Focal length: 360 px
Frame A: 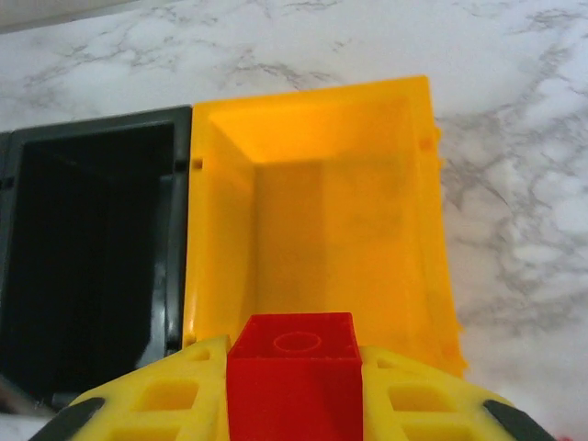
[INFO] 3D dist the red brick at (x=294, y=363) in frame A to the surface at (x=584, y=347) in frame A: 21.2 centimetres
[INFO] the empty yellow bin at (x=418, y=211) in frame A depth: 16.4 centimetres
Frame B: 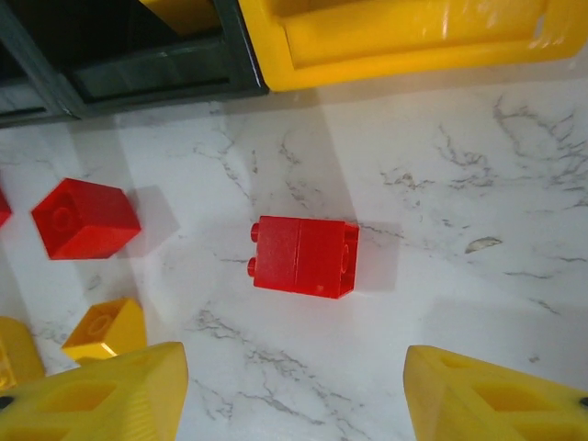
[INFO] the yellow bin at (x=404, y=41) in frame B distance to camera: 13.8 centimetres
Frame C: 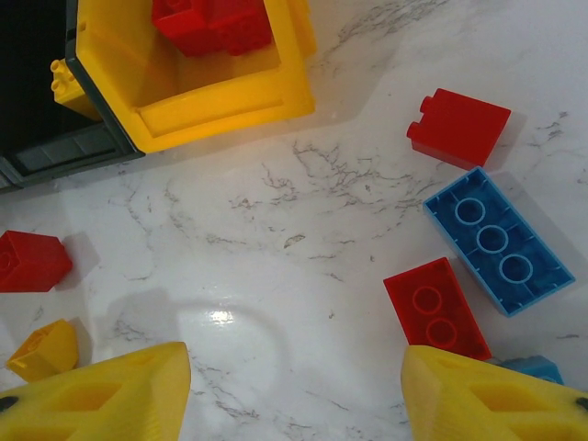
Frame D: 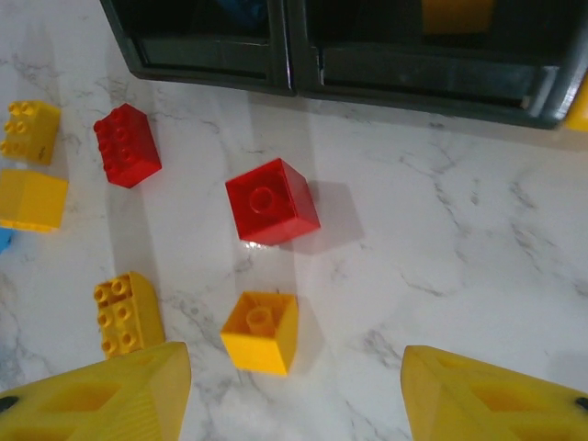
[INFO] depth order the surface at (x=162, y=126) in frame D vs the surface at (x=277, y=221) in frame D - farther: The surface at (x=162, y=126) in frame D
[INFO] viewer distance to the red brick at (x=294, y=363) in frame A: 6.9 centimetres
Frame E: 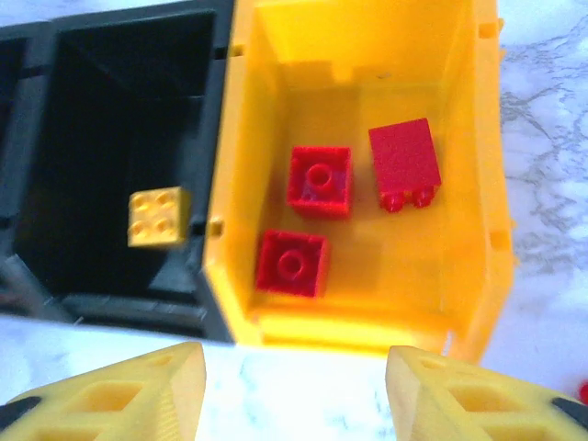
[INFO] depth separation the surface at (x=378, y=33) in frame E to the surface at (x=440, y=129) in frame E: 3.0 centimetres
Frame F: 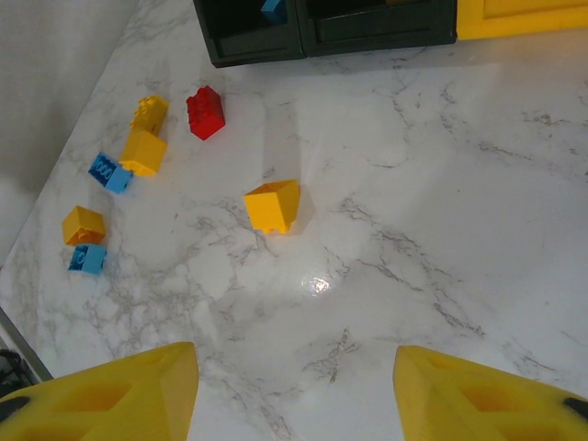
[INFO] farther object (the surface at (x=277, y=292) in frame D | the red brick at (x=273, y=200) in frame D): The surface at (x=277, y=292) in frame D
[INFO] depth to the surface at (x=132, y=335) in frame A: 25.7 centimetres
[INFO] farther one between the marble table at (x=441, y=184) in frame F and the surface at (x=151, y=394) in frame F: The marble table at (x=441, y=184) in frame F
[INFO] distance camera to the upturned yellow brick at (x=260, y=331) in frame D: 18.0 centimetres
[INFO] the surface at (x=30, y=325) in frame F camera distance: 45.4 centimetres
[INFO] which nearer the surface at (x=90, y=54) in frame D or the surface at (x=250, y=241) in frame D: The surface at (x=250, y=241) in frame D
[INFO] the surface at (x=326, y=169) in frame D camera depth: 20.9 centimetres
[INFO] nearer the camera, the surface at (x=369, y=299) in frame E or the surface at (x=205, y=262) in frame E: The surface at (x=205, y=262) in frame E
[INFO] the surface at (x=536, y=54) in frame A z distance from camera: 23.3 centimetres
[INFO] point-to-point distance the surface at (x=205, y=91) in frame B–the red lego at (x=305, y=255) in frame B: 9.4 centimetres
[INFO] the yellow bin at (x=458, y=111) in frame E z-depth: 17.8 centimetres
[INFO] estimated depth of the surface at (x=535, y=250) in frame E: 20.0 centimetres
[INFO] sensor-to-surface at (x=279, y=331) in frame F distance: 25.9 centimetres
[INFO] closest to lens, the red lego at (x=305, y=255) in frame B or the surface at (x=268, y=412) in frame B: The red lego at (x=305, y=255) in frame B
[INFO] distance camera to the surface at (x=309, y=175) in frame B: 18.6 centimetres
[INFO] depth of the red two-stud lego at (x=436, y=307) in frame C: 16.8 centimetres
